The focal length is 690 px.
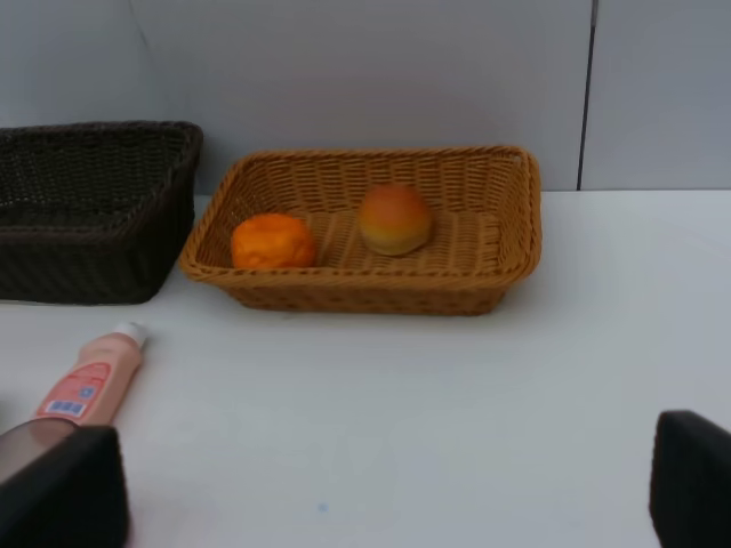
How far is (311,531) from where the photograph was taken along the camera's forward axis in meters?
0.44

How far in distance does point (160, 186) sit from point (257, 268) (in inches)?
5.26

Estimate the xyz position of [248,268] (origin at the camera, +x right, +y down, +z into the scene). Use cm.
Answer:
(-9.4, -0.9, 56.3)

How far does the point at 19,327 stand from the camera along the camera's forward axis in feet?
2.07

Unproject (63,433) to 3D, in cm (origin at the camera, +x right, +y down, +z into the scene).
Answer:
(-17.4, 8.9, 40.2)

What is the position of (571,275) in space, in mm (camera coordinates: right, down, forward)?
(177, -4, 589)

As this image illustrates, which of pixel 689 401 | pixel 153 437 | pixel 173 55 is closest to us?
pixel 689 401

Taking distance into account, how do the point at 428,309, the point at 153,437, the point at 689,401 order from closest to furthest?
the point at 689,401 → the point at 153,437 → the point at 428,309

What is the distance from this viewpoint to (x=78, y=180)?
727 mm

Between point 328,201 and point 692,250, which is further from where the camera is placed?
point 328,201

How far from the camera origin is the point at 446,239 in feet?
2.08

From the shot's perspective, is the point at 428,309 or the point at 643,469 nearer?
the point at 643,469

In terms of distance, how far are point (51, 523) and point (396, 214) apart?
0.52 meters

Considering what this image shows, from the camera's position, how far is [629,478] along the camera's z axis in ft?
1.44

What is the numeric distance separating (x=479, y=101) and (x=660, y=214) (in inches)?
7.73

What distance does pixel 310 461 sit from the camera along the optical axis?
0.48 m

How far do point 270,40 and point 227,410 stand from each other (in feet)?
1.09

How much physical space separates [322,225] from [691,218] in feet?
1.11

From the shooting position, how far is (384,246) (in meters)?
0.61

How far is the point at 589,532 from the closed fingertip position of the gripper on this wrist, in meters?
0.34

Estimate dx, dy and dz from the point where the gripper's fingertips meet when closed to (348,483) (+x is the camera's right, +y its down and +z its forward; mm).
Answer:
(-15, 106, 342)

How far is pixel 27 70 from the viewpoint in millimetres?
687

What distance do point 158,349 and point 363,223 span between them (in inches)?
8.22

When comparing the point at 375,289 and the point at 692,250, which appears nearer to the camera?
the point at 375,289

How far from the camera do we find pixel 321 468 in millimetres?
474

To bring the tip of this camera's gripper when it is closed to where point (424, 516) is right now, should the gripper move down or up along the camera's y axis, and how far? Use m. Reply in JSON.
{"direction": "down", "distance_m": 0.119}

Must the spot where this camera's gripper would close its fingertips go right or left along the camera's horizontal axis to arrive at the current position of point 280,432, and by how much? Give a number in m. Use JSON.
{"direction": "left", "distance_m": 0.065}
